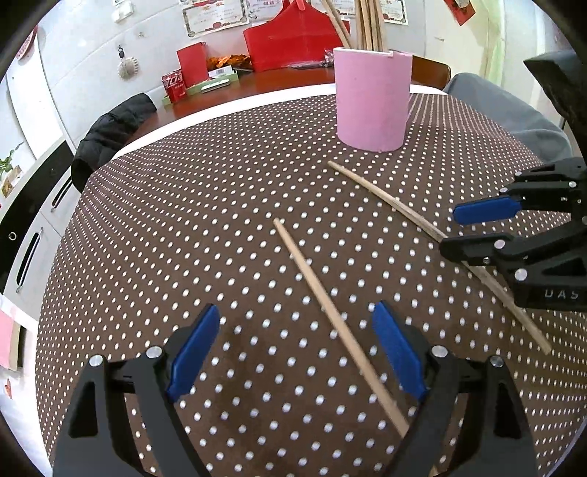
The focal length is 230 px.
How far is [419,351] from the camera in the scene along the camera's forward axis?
70 millimetres

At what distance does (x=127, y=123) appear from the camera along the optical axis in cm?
49.5

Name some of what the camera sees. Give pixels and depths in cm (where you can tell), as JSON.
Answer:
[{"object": "pale chopstick", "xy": [332, 319], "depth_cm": 12.8}, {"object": "dotted cloth", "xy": [206, 228], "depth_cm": 18.0}, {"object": "red bag", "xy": [289, 44]}, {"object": "pink holder", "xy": [372, 100], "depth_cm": 17.4}]

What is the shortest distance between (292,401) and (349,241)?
0.113m

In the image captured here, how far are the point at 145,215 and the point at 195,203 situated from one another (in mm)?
62

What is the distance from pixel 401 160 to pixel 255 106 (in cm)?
28.2

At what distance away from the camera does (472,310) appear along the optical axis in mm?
117

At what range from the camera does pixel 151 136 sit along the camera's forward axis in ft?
1.177

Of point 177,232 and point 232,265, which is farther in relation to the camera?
point 177,232

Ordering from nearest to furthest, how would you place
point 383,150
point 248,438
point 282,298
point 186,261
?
point 248,438, point 282,298, point 186,261, point 383,150

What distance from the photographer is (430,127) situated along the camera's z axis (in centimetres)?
25.9

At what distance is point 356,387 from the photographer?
0.344ft

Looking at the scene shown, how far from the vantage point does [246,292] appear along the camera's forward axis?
14.9cm

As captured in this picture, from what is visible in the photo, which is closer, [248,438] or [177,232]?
[248,438]

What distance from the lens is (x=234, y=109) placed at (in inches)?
14.03

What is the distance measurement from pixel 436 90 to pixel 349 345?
24.46 inches

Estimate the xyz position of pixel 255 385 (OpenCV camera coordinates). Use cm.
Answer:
(-2.4, 8.0, 11.1)

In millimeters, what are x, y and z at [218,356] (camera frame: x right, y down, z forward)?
(-48, 68, 122)
